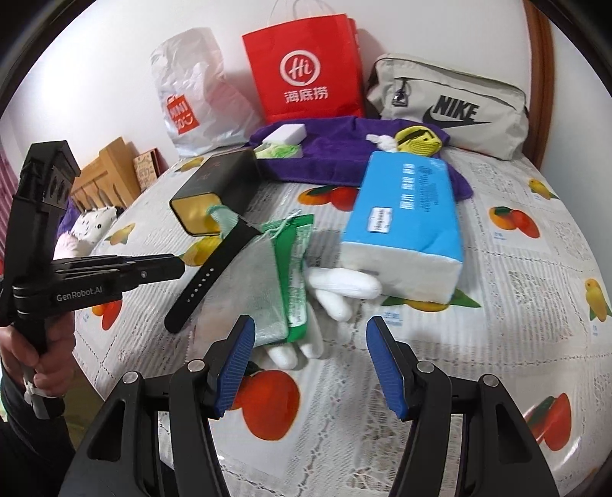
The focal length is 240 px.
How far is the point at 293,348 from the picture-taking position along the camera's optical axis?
0.530 feet

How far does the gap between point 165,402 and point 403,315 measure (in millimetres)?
167

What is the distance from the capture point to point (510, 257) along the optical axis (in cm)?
18.3

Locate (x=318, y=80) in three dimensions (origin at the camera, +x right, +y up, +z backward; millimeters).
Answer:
(16, 371, -384)

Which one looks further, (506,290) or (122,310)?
(122,310)

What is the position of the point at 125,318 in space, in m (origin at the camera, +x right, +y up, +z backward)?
(-0.221, -0.070, -0.209)

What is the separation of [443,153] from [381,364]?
15.78 inches

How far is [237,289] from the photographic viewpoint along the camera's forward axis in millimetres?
194

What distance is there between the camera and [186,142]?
0.484 meters

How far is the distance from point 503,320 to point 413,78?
0.436m

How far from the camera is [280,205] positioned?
0.974 ft

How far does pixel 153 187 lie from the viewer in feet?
1.488

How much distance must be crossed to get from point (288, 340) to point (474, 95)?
507mm

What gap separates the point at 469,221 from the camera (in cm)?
22.5

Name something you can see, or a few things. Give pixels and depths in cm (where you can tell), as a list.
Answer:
- white glove (337, 294): 16.7 cm
- blue tissue pack (406, 225): 15.5 cm
- fruit-print tablecloth (516, 306)

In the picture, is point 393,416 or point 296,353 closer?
point 393,416

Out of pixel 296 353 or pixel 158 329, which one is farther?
pixel 158 329

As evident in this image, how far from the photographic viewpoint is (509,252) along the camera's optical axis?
0.187 metres
